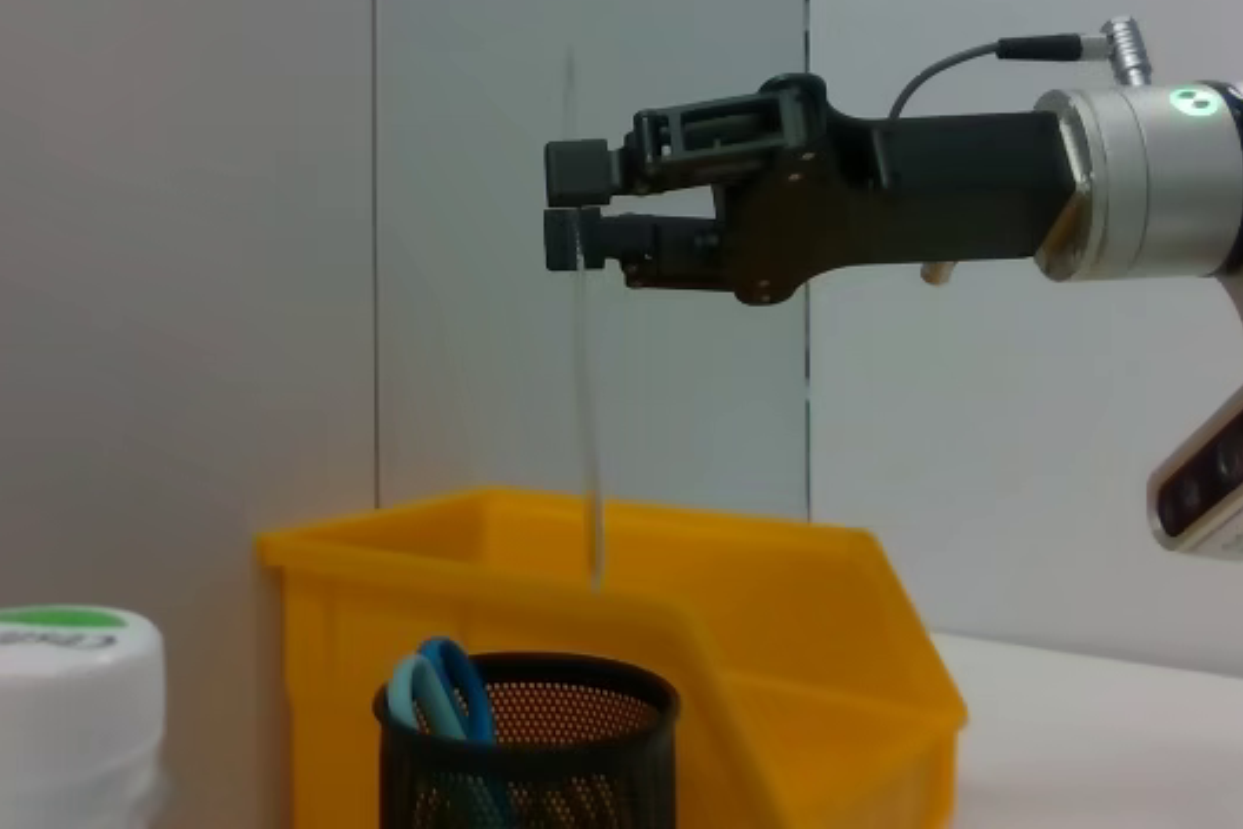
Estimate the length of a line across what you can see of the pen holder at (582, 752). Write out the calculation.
True size ≈ 7.4 cm
Edge pixels: (382, 741), (672, 741)
Size in the image = 672 - 382 = 290 px
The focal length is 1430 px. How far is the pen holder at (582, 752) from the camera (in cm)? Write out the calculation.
Depth = focal length × true size / size in the image = 1430 × 7.4 / 290 = 36.5 cm
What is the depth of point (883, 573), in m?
0.527
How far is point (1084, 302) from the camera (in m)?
0.816
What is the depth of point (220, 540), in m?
0.514
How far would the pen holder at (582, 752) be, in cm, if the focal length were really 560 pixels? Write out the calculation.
Depth = focal length × true size / size in the image = 560 × 7.4 / 290 = 14.3 cm
